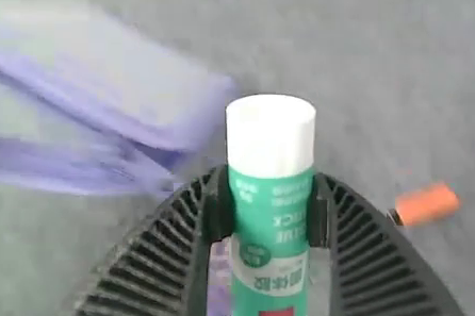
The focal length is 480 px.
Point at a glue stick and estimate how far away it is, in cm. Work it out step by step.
Location: (269, 132)
Opposite edges: (235, 228), (306, 228)
Apparent size = 306 - 235 = 71 px
True size ≈ 1.8 cm
Distance from the camera = focal length × true size / apparent size = 480 × 1.8 / 71 = 12.2 cm
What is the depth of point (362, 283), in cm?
9.0
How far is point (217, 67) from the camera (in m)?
0.379
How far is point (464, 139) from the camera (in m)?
0.350
